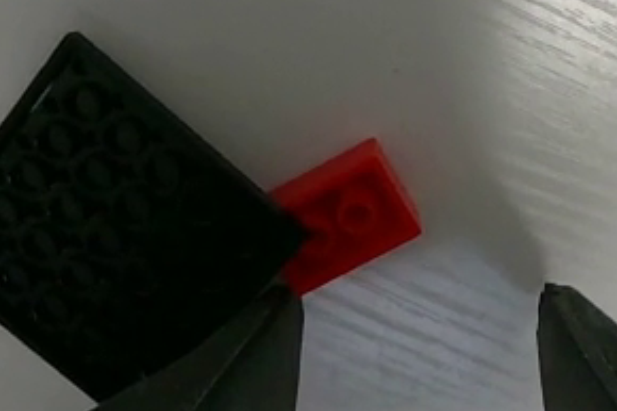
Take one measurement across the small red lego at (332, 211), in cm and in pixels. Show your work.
True span ≈ 1.8 cm
Edges: (311, 170), (361, 265)
Apparent span = √((361 − 311)² + (265 − 170)²) = 107 px
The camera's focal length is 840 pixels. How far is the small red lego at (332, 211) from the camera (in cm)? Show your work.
Distance from the camera = focal length × true span ÷ apparent span = 840 × 1.8 ÷ 107 = 14.1 cm
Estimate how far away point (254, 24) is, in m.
0.131
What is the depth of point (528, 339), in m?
0.159
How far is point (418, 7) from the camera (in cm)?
13.2
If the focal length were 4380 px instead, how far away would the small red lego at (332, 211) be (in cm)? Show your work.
Distance from the camera = focal length × true span ÷ apparent span = 4380 × 1.8 ÷ 107 = 73.7 cm
